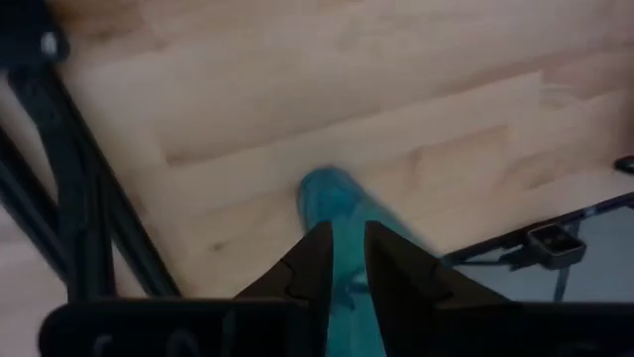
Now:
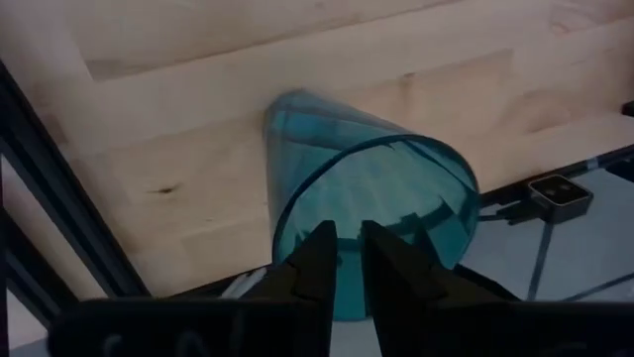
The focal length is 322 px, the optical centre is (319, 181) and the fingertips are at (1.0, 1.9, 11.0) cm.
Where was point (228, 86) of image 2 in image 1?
[271, 167]
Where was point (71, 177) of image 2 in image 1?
[147, 238]
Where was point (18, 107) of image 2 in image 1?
[115, 190]
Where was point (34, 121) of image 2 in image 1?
[123, 197]
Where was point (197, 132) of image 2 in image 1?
[245, 201]
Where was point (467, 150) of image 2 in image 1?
[468, 208]
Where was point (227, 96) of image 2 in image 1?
[270, 174]
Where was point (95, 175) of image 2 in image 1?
[164, 235]
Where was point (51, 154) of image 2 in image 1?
[134, 222]
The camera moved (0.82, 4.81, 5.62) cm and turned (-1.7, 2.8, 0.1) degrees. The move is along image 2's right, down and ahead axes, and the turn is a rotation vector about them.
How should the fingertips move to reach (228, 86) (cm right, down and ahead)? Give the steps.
In image 1: (271, 167)
Lens distortion: small
Corrected for the turn = (271, 167) rotated by (1.7, -2.8, -0.1) degrees = (255, 157)
Parallax in y = 157 - 86 = 71 px
Pixels from centre = 157 - 181 = -24 px
Depth = (focal length × move down - pixels from centre × move ahead) / parallax = (322 × 4.81 - (-24) × 5.62) / 71 = (1548.82 - (-134.88)) / 71 = 1683.7 / 71 = 23.7 cm
Right of the camera = (x - centre x) × depth / focal length = (228 - 319) × 23.7 / 322 = -6.7 cm
Down from the camera = (y - centre y) × depth / focal length = (86 - 181) × 23.7 / 322 = -7.0 cm
Offset = (right, down, depth) - fingertips = (-6.7, -7.0, 23.7) - (1.0, 1.9, 11.0) = (-7.7, -8.9, 12.7) cm
Between the fingers? no
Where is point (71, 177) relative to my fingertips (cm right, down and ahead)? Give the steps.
In image 1: (147, 238)
Lens distortion: small
Corrected for the turn = (147, 238) rotated by (1.7, -2.8, -0.1) degrees = (127, 230)
Parallax in x = 127 - 71 = 56 px
Pixels from centre = 127 - 319 = -192 px
Depth = (focal length × move right - pixels from centre × move ahead) / parallax = (322 × 0.82 - (-192) × 5.62) / 56 = (264.04 - (-1079.04)) / 56 = 1343.08 / 56 = 24.0 cm
Right of the camera ≈ -18.7 cm
Down from the camera ≈ -0.4 cm
Offset = (right, down, depth) - fingertips = (-18.7, -0.4, 24.0) - (1.0, 1.9, 11.0) = (-19.7, -2.3, 13.0) cm
Between the fingers? no
